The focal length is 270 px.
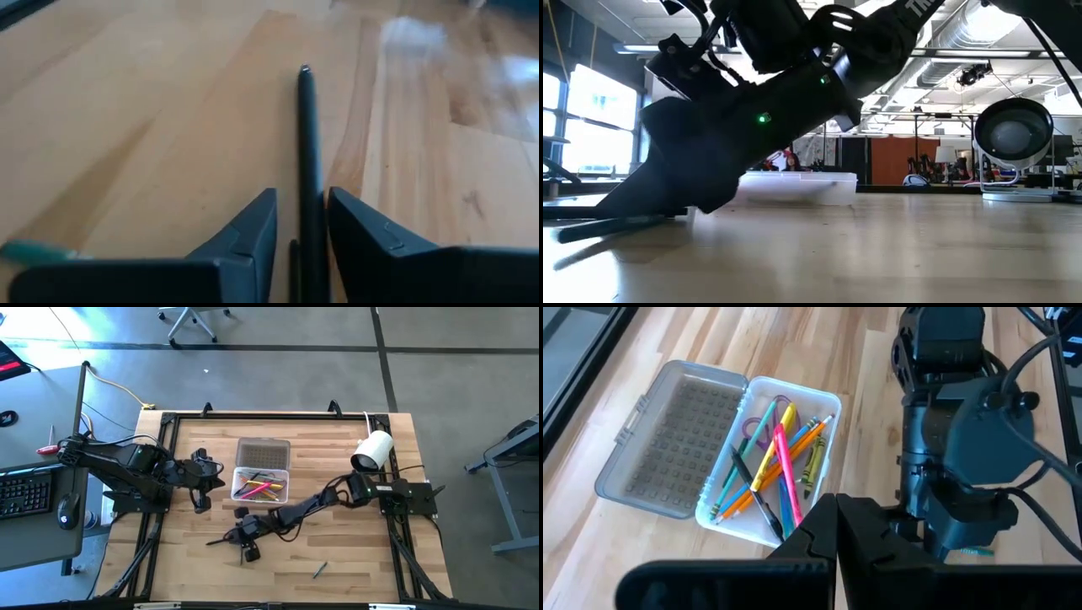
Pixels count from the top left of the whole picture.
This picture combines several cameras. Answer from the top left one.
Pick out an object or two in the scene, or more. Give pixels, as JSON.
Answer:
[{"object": "black pen", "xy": [307, 159]}]

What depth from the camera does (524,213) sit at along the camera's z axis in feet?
0.266

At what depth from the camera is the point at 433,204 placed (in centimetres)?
8.1

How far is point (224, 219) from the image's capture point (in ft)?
0.233
